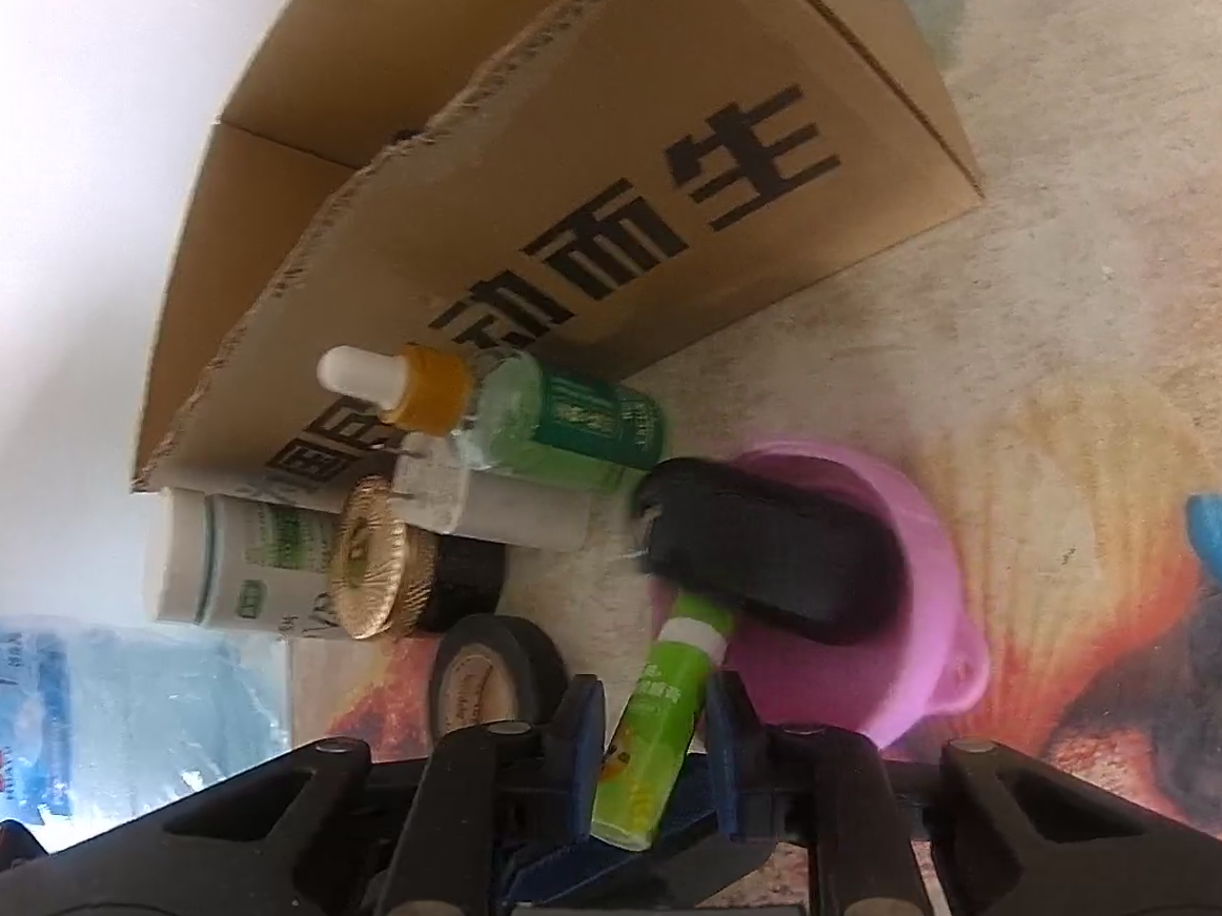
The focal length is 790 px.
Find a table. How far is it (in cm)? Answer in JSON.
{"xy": [1083, 263], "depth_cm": 14.3}
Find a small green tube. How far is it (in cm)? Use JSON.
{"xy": [652, 736], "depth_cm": 12.6}
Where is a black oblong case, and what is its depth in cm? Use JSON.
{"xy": [768, 552], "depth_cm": 13.5}
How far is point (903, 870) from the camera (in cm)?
6.4
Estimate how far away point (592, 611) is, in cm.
23.0
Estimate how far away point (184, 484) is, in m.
0.259
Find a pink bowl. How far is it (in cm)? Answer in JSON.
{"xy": [925, 547], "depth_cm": 15.0}
